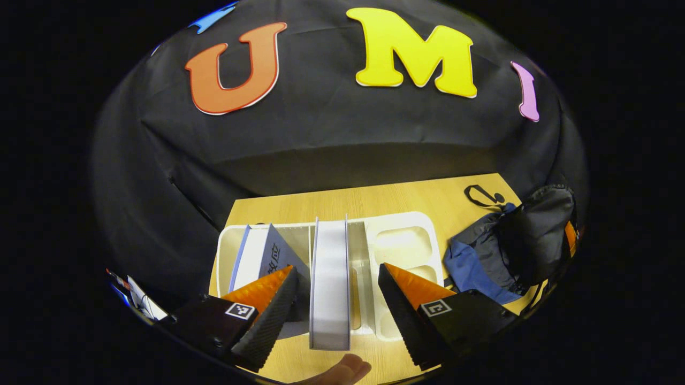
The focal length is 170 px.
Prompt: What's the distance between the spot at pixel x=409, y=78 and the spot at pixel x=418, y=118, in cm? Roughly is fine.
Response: 12 cm

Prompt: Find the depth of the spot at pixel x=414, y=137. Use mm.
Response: It's 402 mm away.

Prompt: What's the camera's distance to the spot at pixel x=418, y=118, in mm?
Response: The camera is 358 mm from the spot at pixel x=418, y=118.

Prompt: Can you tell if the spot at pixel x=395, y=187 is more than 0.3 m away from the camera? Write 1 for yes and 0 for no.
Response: 1

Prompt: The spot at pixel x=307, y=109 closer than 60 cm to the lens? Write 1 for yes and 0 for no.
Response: 1

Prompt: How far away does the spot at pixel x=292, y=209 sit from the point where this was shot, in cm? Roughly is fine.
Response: 52 cm or so.

